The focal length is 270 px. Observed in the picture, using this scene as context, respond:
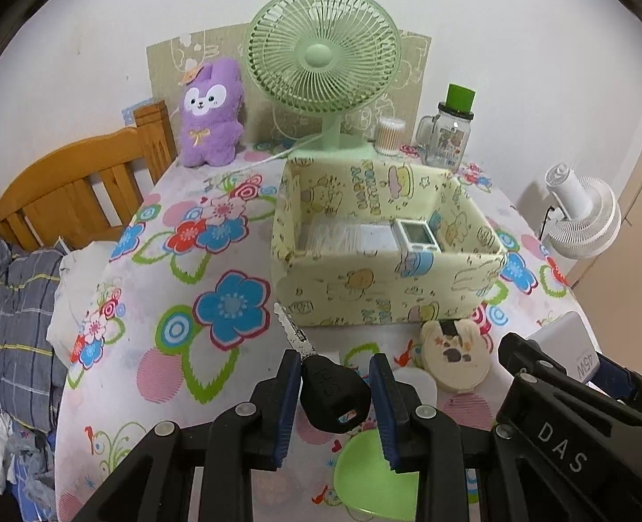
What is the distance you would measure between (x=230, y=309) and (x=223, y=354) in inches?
1.96

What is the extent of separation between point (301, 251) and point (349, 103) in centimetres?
29.3

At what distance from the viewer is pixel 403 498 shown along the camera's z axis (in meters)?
0.138

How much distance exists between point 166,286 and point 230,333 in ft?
0.361

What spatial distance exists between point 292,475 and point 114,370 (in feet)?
0.678

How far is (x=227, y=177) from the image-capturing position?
0.454 metres

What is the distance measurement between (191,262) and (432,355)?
0.943ft

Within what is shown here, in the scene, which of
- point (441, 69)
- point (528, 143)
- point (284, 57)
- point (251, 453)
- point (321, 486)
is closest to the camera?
point (251, 453)

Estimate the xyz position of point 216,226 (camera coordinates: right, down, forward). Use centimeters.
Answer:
(-14.5, -5.0, 35.7)

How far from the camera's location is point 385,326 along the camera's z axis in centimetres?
25.4

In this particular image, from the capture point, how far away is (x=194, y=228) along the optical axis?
0.356 meters

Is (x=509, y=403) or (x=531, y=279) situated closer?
(x=509, y=403)

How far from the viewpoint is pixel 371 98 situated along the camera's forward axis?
0.348m

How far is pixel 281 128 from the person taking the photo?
21.62 inches

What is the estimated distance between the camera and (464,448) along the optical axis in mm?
55

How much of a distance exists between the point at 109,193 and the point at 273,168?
49.4 centimetres

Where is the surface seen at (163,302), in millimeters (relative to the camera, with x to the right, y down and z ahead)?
(-177, 43, 266)

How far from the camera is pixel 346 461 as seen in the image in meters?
0.164

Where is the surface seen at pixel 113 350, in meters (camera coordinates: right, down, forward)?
(-0.228, 0.089, 0.220)

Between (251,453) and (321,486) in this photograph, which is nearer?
(251,453)

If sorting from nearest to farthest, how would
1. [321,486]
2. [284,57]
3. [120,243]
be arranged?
1. [321,486]
2. [284,57]
3. [120,243]

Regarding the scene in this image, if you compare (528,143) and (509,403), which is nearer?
(509,403)

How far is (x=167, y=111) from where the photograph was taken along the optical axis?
0.474 metres
